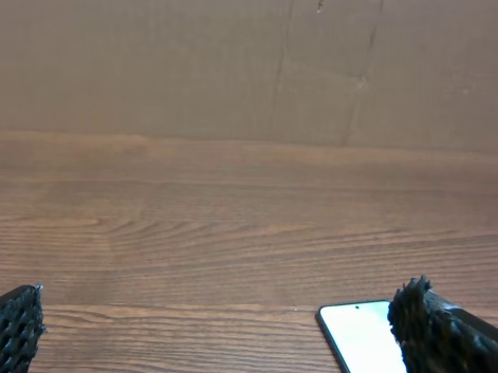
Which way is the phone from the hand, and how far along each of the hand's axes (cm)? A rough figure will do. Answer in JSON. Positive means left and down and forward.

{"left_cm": -12, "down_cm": 16, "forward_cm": 14}

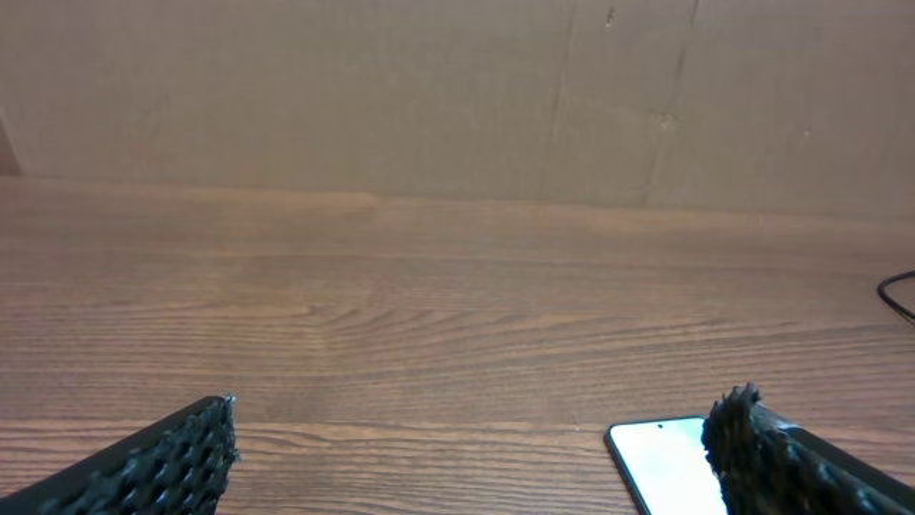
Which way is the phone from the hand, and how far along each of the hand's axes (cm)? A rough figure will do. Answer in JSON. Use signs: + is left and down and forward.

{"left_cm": -12, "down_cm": 16, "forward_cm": 14}

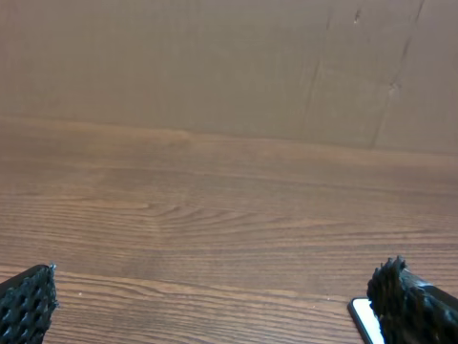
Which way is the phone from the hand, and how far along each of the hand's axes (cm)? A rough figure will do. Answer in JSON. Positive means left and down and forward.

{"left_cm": -14, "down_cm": 16, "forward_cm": 13}

